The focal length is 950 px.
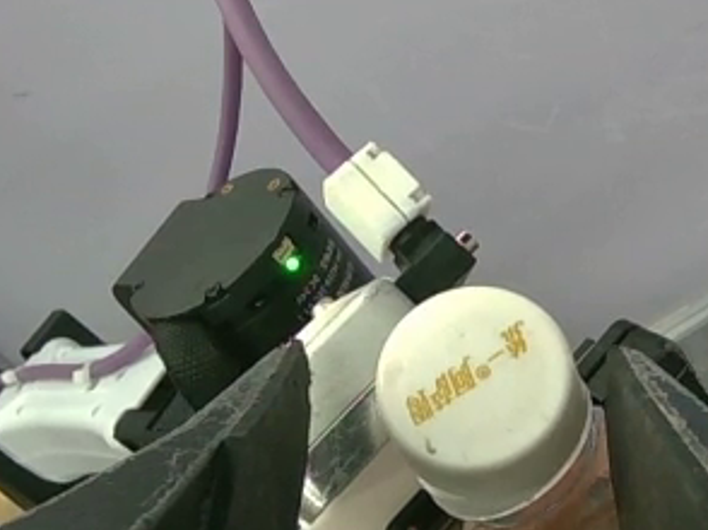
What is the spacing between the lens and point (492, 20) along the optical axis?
664 millimetres

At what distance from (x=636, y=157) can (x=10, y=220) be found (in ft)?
1.56

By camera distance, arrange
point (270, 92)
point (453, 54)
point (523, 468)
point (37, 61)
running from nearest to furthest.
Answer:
point (523, 468) → point (270, 92) → point (37, 61) → point (453, 54)

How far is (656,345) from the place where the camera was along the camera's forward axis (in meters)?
0.20

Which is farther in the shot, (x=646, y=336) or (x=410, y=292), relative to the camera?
(x=646, y=336)

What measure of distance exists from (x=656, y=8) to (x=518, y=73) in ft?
0.38

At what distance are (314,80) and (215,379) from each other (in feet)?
1.44

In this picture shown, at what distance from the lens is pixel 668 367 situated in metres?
0.20

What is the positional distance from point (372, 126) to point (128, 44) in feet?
0.58

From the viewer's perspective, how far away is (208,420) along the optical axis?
0.12 m

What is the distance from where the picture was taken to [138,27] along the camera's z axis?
63.1cm

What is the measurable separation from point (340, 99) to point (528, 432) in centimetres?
56.8

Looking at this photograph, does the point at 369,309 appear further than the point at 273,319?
No

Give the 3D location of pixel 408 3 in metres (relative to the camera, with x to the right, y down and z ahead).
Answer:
(0.038, -0.181, 0.649)

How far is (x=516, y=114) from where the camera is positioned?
708 mm

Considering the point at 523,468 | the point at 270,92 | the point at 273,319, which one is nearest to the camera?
the point at 523,468

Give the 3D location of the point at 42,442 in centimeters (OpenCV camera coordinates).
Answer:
(-14.1, 8.1, 45.4)

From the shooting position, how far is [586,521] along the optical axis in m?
0.14

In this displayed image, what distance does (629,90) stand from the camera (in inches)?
28.05

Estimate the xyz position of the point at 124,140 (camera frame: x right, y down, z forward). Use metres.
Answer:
(-0.157, -0.086, 0.673)

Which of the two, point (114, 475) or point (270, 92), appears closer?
point (114, 475)

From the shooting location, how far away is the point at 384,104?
0.69 metres

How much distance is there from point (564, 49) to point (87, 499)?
2.120ft
